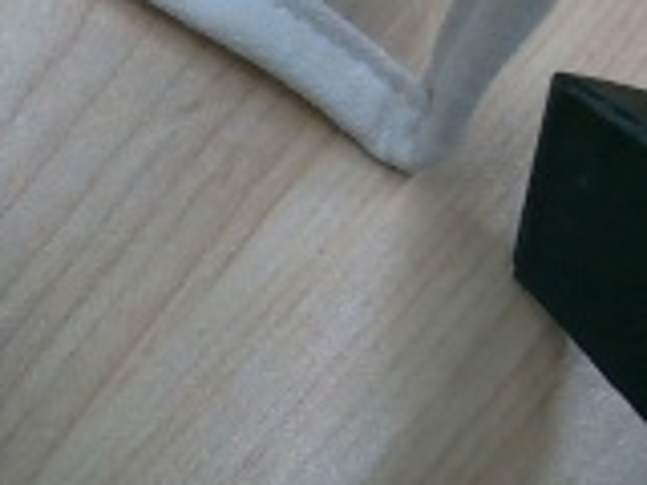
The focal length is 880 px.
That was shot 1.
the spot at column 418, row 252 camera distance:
0.108 metres
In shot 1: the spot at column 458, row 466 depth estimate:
0.101 metres
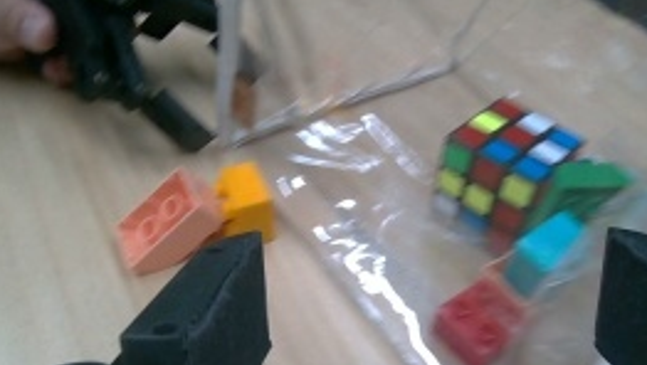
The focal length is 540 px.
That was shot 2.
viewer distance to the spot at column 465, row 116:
0.387 metres
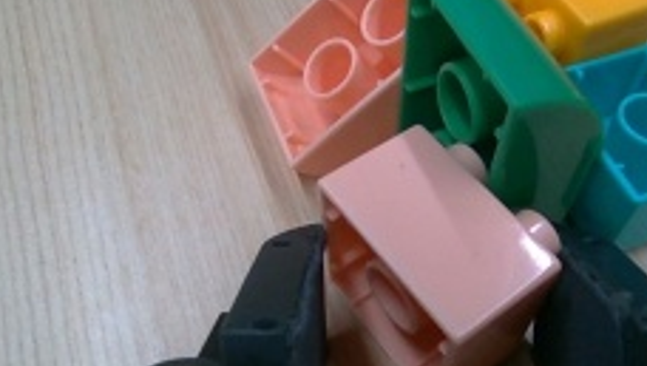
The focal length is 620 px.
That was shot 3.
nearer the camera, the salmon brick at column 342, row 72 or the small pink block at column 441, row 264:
the small pink block
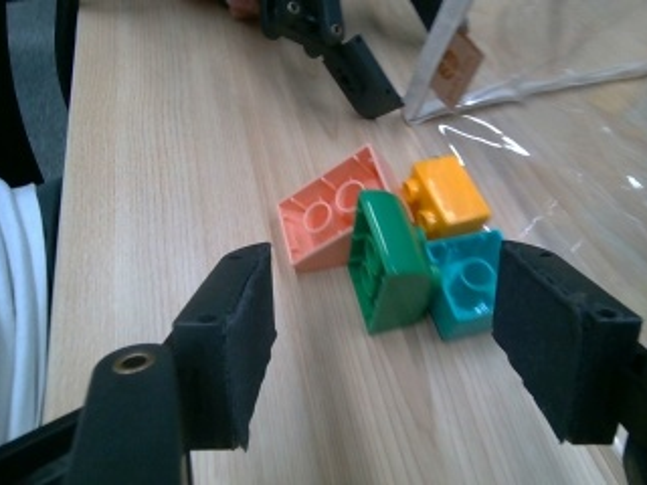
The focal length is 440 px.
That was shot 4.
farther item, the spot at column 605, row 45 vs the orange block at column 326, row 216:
the spot at column 605, row 45
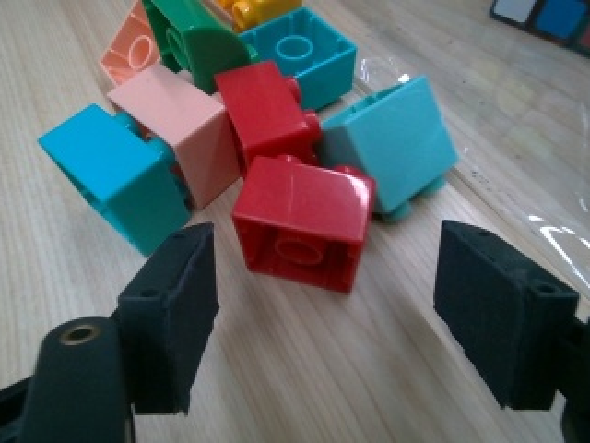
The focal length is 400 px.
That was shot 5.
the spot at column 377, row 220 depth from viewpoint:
0.129 metres
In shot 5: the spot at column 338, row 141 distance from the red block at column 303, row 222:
0.036 metres
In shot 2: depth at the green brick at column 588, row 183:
0.243 metres
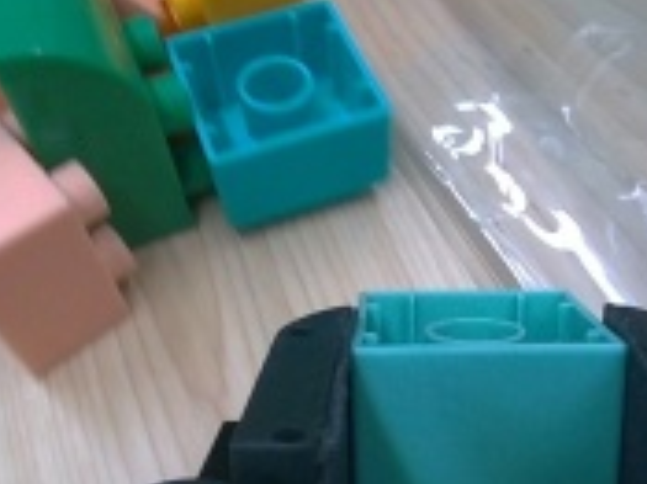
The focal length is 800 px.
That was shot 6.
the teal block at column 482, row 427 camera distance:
0.080 metres
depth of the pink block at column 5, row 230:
0.117 metres
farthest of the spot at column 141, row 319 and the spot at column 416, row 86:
the spot at column 416, row 86
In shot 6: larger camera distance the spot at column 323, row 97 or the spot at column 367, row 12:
the spot at column 367, row 12
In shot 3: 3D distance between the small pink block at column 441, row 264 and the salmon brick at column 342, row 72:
0.068 metres
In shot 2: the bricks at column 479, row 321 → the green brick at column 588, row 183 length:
0.084 metres
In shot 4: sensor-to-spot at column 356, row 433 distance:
0.147 metres
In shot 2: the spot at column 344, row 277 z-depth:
0.278 metres
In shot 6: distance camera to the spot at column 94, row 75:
0.123 metres
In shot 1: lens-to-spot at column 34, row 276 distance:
0.095 metres
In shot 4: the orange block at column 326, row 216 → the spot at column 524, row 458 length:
0.110 metres
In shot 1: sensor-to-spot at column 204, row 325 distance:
0.099 metres
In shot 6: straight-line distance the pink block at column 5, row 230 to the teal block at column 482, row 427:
0.073 metres
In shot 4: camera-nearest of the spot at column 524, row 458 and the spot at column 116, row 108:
the spot at column 524, row 458
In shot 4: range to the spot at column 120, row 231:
0.188 metres
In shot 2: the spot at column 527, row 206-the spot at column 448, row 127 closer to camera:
the spot at column 527, row 206
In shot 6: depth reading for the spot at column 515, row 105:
0.167 metres
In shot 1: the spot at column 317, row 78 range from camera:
0.106 metres
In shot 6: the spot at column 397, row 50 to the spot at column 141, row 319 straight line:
0.080 metres
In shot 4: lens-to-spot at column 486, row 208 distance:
0.159 metres
